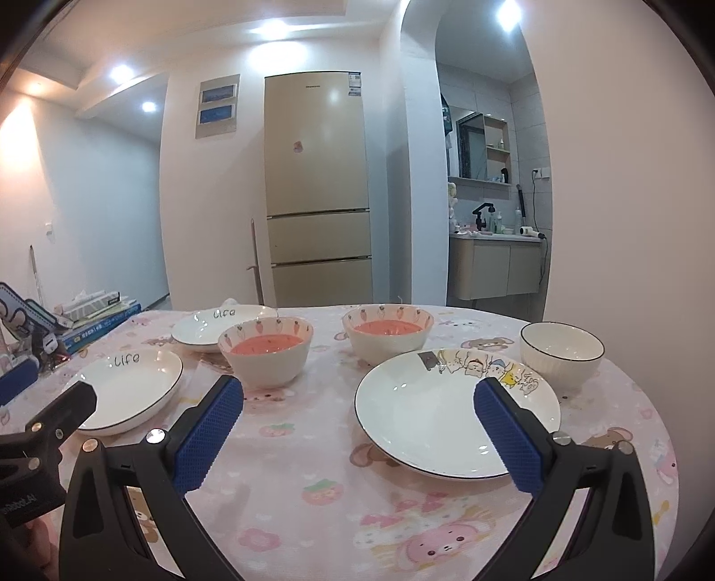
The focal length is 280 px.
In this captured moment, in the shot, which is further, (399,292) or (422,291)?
(399,292)

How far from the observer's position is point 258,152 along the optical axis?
1.586 meters

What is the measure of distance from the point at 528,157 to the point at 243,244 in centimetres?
234.2

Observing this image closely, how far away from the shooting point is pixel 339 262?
139.1 cm

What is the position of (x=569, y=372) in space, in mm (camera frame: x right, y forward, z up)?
(229, 221, -79)

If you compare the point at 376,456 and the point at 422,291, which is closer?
the point at 376,456

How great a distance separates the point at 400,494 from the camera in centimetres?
16.6

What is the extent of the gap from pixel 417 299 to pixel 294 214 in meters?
0.849

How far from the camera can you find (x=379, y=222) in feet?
6.124

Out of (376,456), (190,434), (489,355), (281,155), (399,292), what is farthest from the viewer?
(399,292)

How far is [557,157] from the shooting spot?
1.473 feet

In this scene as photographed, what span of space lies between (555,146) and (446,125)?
3.945ft

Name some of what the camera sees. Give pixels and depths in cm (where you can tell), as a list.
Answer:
- washroom cabinet (492, 264): 160.9 cm
- small white bowl (561, 353)
- cartoon-print plate (447, 416): 24.9 cm
- beige fridge (317, 188): 127.6 cm

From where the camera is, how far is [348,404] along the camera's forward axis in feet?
0.926

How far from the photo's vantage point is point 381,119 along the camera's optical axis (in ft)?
5.417

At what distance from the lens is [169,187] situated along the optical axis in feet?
5.019

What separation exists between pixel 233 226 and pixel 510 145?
2300 mm

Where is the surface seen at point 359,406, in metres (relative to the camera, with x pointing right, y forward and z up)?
(0.004, 0.238, -0.098)
